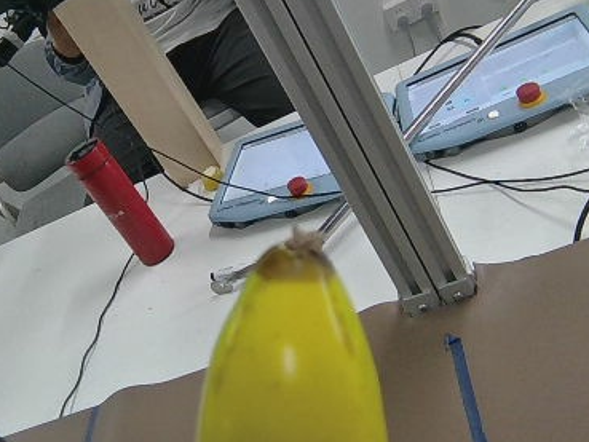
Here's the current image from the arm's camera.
point (450, 77) distance from lens:
45.2 inches.
measured depth of point (74, 441):
30.9 inches.
depth margin point (158, 233) over point (27, 441):
13.8 inches.
